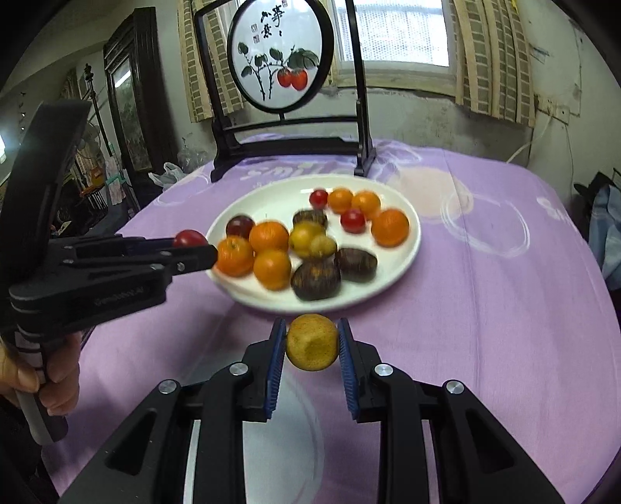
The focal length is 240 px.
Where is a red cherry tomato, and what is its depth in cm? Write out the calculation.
Location: (352, 221)
Edges: (340, 220), (365, 220)
Size in the image = 365 − 340 = 25 px
Actual size ≈ 3.0 cm
Depth = focal length × actual size ÷ size in the image = 240 × 3.0 ÷ 25 = 28.8 cm
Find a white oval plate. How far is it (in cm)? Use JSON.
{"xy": [276, 200], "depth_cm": 35.9}
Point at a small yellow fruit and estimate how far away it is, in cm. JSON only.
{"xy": [313, 335], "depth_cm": 10.5}
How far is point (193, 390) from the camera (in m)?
0.07
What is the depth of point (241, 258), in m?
0.24
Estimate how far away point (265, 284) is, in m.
0.23
